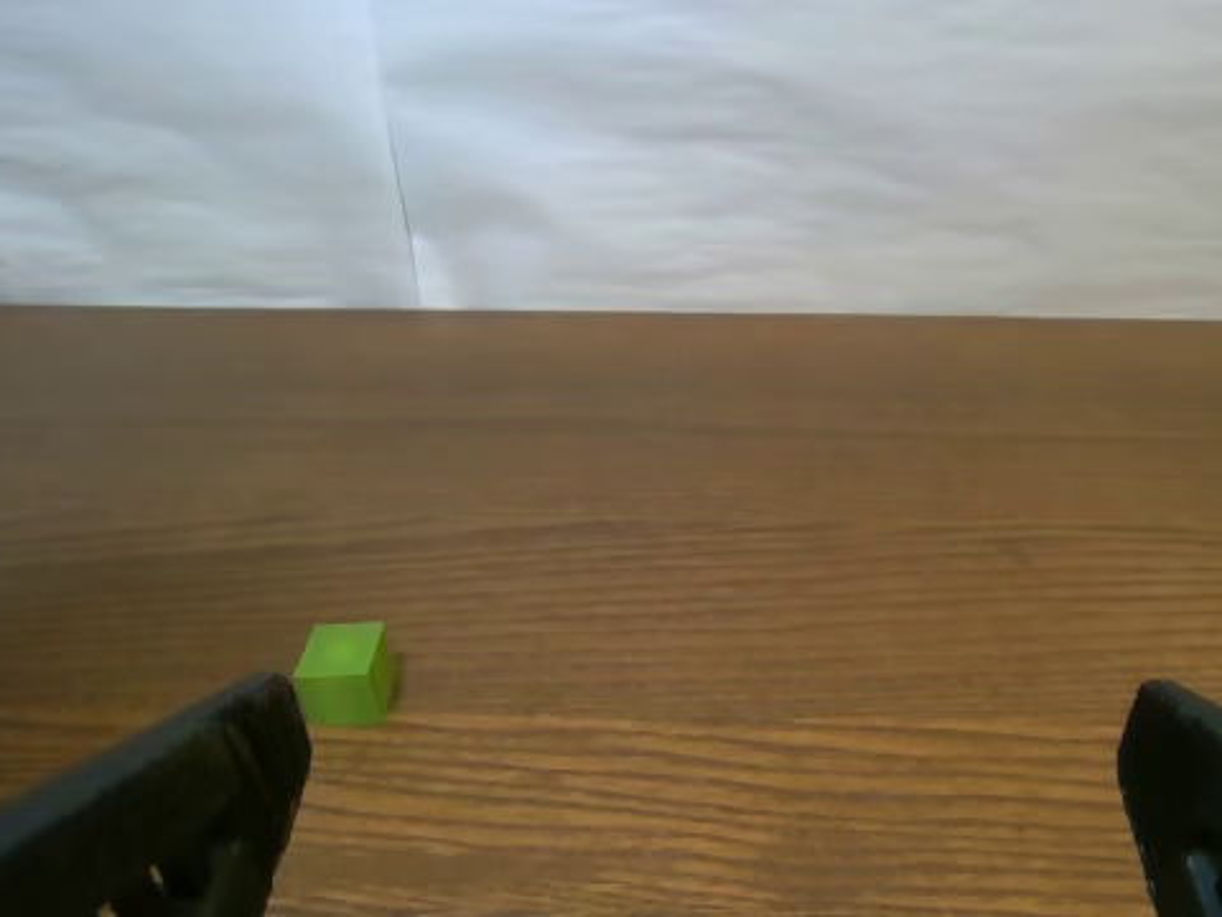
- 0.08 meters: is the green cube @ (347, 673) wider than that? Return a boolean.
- False
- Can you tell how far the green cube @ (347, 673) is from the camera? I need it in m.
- Around 0.294 meters.
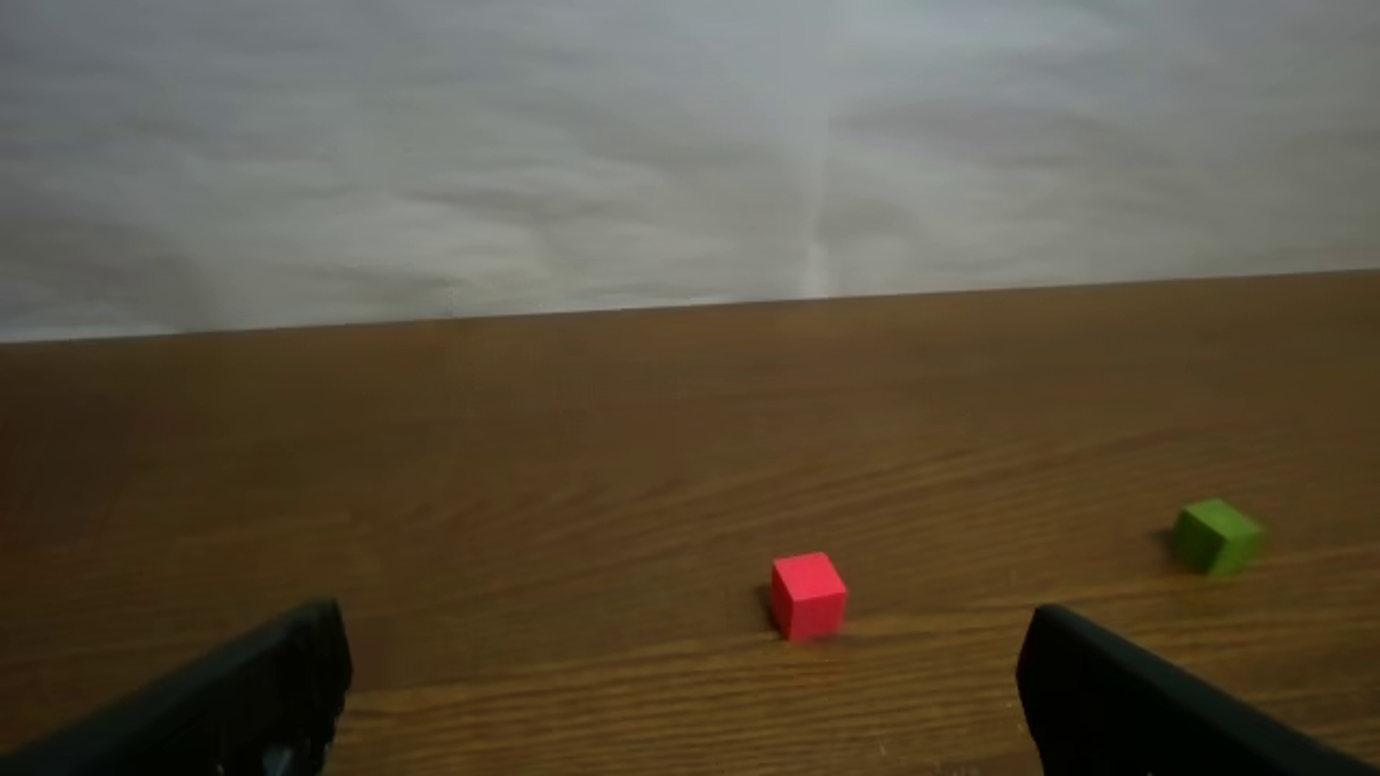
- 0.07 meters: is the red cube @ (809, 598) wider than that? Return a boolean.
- False
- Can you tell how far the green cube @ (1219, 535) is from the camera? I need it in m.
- Around 0.352 meters.
